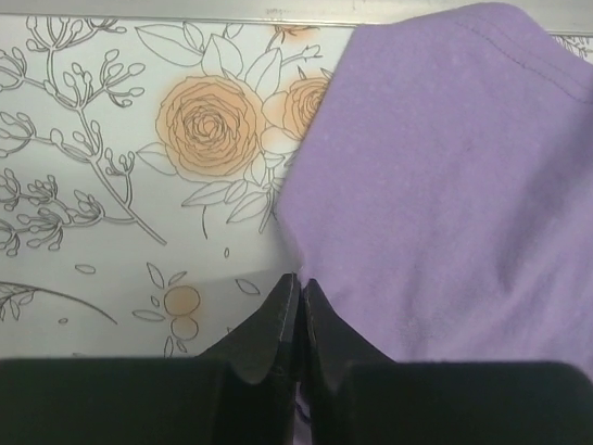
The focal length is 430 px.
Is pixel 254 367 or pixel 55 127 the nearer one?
pixel 254 367

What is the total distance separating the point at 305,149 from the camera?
164mm

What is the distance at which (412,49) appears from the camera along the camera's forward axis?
6.72 inches

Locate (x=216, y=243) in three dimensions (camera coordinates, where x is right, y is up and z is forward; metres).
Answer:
(-0.029, -0.008, 0.158)

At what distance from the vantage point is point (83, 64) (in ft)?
0.511

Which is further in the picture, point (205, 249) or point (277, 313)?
point (205, 249)

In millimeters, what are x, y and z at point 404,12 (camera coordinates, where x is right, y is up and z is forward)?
(45, 87, 178)

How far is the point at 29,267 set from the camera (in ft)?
0.489

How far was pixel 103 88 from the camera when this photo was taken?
15.6 centimetres

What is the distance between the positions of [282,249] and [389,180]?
4.9 centimetres

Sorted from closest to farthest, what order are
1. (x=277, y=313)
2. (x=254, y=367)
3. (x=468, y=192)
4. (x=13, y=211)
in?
(x=254, y=367)
(x=277, y=313)
(x=13, y=211)
(x=468, y=192)

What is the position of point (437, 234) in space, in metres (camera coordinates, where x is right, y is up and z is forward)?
(0.055, -0.005, 0.167)

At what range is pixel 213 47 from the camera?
0.162 metres

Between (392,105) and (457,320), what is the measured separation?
0.088 meters

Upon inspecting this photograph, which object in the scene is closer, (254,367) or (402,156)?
(254,367)

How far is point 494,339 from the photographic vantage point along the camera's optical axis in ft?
0.545

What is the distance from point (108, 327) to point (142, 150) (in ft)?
0.213

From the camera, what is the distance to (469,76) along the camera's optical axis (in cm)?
17.3

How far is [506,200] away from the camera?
17.2 cm

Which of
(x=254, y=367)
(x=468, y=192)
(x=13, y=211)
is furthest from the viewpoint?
(x=468, y=192)

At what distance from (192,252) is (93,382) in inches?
4.98

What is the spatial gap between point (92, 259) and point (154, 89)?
66mm

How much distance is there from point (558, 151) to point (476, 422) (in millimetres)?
181
